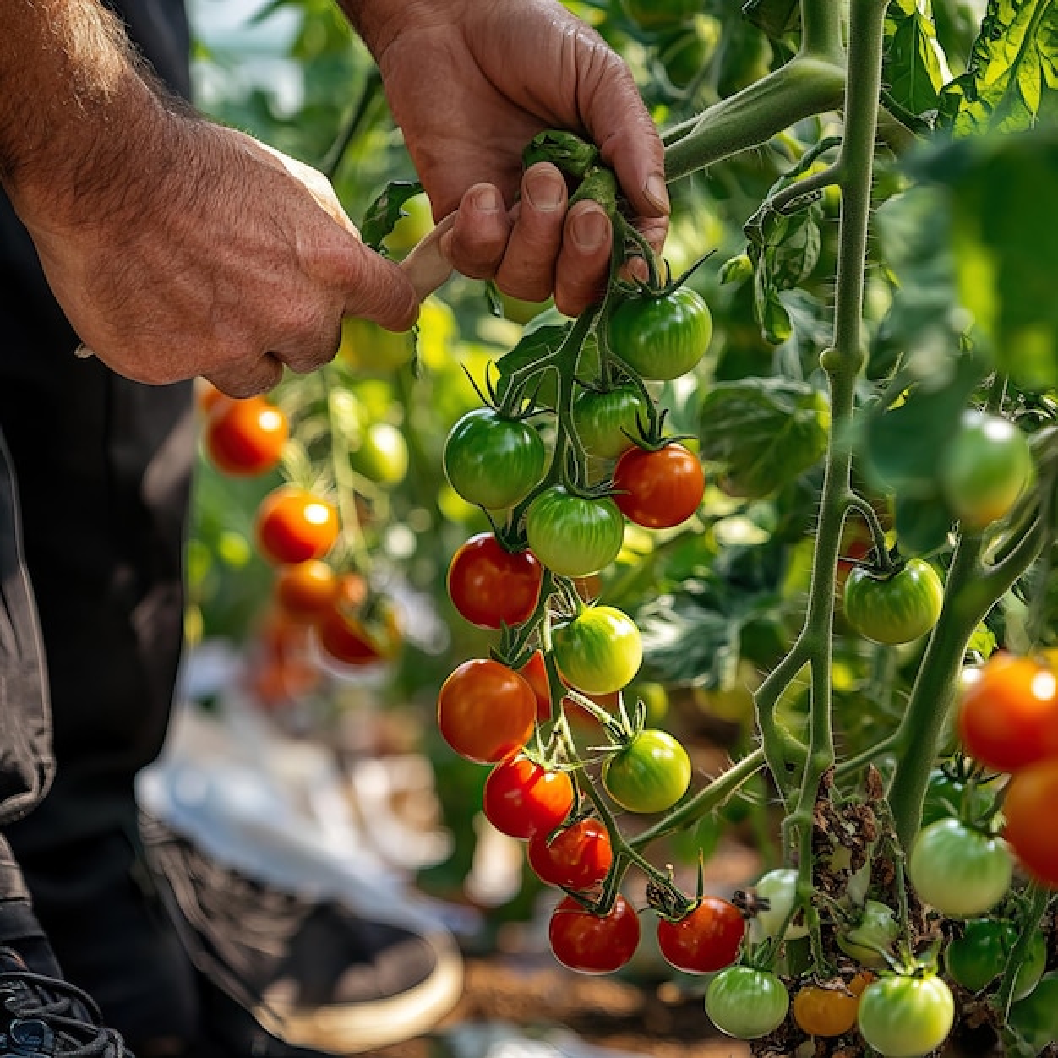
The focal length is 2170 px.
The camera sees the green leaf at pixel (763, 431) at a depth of 76 cm.
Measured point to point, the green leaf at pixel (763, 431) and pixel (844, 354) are 15 cm apart.
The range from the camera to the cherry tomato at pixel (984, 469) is 47 cm.
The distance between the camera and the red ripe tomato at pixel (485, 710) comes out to 62 cm.
